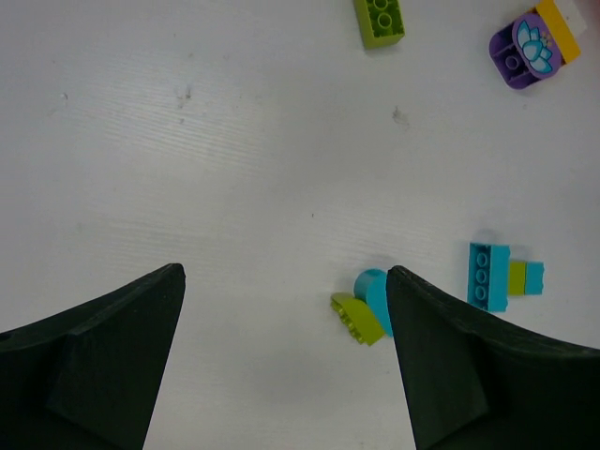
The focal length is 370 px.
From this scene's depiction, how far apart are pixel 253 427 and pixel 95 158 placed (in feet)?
0.89

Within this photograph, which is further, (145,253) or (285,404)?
(285,404)

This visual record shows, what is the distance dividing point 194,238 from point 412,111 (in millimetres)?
235

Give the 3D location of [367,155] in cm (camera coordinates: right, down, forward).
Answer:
(6.7, -7.0, 34.1)

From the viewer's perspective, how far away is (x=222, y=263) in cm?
31.8

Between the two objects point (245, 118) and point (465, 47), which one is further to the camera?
point (465, 47)

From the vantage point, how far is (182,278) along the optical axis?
14.9cm

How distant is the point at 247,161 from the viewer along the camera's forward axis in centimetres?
32.0

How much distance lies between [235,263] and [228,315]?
0.05 metres

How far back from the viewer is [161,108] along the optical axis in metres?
0.30

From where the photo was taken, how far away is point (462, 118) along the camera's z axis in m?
0.36

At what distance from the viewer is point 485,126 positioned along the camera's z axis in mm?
363

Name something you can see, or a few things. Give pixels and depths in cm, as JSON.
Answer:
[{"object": "cyan brick", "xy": [488, 276], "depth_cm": 33.9}, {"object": "lime green wedge", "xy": [356, 319], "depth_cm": 31.0}]

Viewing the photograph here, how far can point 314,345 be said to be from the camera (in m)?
0.34

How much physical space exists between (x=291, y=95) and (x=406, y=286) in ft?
0.82

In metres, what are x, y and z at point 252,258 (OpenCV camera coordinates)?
(-0.038, 0.024, 0.323)

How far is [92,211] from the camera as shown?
0.30 metres
